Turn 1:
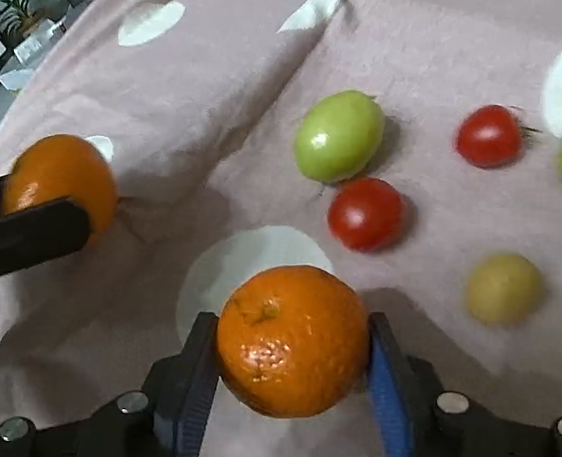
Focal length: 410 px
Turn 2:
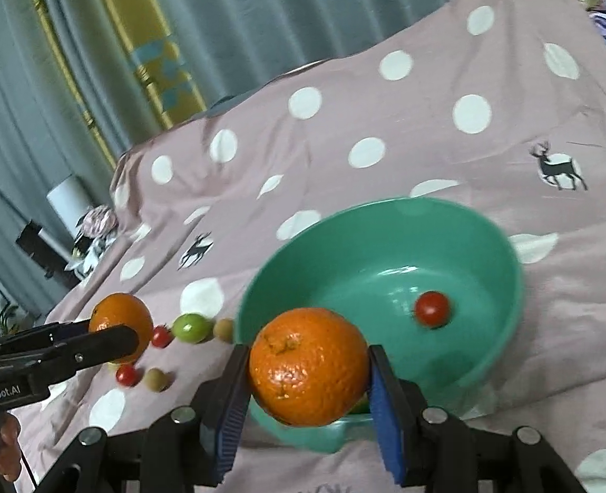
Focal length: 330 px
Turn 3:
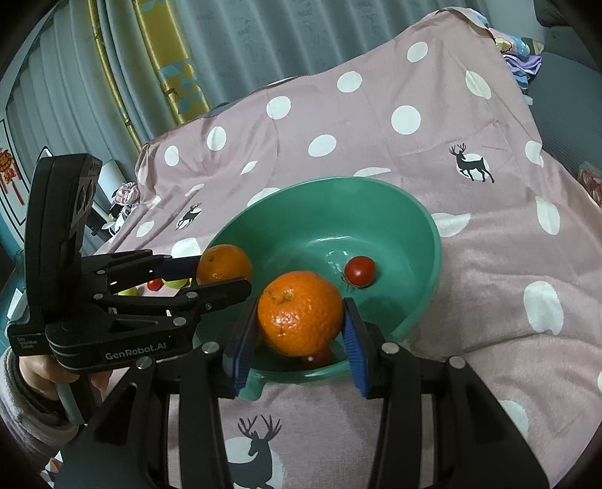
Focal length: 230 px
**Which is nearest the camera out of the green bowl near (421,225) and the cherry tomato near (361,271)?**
Looks like the green bowl.

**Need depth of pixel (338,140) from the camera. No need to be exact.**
Estimated at 48 cm.

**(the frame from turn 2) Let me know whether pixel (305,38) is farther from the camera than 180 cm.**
No

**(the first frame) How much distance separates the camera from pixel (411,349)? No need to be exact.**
Somewhere near 14 cm.

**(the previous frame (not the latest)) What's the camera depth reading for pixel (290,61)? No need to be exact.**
About 94 cm from the camera.

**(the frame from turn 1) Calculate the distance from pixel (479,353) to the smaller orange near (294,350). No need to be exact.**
About 8 cm apart.

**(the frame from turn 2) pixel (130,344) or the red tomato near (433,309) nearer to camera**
That would be pixel (130,344).

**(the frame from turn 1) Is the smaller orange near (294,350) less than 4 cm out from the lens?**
No

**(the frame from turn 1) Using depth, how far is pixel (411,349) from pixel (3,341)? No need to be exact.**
18 cm or so.

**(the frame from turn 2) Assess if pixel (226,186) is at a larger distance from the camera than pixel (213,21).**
No

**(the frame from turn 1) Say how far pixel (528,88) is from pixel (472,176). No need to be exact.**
My estimate is 6 cm.

